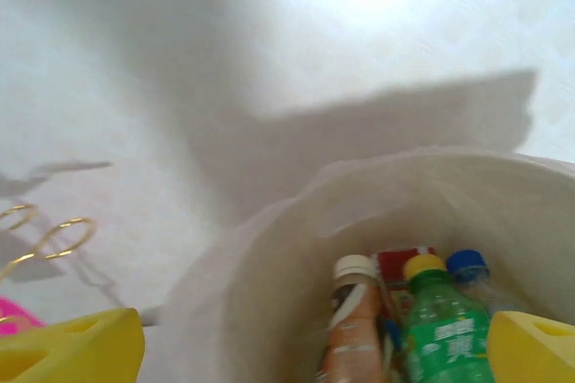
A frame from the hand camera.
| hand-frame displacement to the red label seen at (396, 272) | right 2.6in / down 5.1in / forward 7.5in |
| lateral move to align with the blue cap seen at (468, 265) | right 4.7in |
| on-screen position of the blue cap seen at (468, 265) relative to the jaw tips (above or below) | above |
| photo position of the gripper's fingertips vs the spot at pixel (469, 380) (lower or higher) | higher |
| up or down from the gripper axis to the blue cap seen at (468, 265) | down |
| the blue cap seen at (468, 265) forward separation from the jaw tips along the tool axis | 7.0in |
